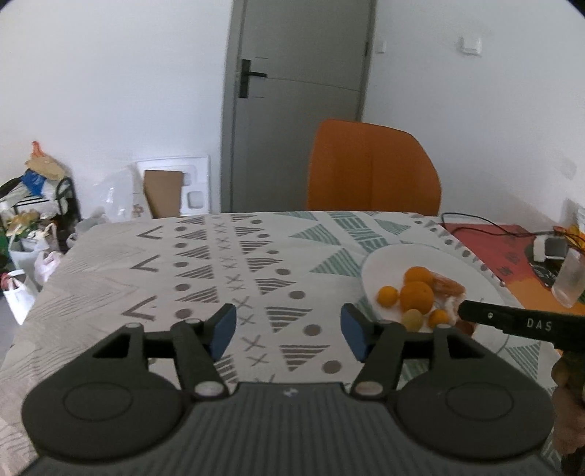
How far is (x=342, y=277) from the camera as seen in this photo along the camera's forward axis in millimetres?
349

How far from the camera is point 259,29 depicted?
118.9cm

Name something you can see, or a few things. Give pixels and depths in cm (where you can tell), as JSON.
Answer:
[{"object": "clear cup", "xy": [568, 282]}, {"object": "plate", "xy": [420, 256], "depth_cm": 36.2}, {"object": "patterned tablecloth", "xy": [205, 271], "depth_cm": 33.3}, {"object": "orange chair", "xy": [372, 168], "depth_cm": 79.8}]

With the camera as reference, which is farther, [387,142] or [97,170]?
[97,170]

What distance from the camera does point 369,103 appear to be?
153.2 centimetres

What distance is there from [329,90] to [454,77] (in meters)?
0.827

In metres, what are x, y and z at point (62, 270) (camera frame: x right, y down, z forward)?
(-0.331, 0.037, 0.291)

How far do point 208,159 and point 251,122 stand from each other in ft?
1.094

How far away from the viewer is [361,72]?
57.97 inches

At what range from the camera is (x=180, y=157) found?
147.4 centimetres

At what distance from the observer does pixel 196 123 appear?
4.623 feet

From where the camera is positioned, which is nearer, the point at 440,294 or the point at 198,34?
the point at 440,294

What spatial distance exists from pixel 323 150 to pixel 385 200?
27.6 cm

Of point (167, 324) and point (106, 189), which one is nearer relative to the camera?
point (167, 324)

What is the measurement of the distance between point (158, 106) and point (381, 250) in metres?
1.518

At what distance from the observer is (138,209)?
1.347 metres

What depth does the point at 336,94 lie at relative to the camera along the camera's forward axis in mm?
1518

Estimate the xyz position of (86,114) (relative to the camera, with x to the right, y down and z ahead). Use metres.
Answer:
(-1.222, -0.784, 1.147)
